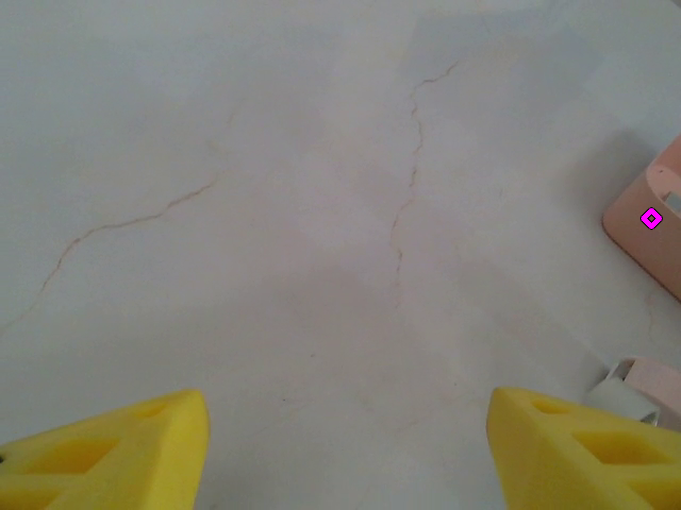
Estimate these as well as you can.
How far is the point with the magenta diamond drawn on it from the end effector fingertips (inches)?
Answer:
Looks like 9.9 in.
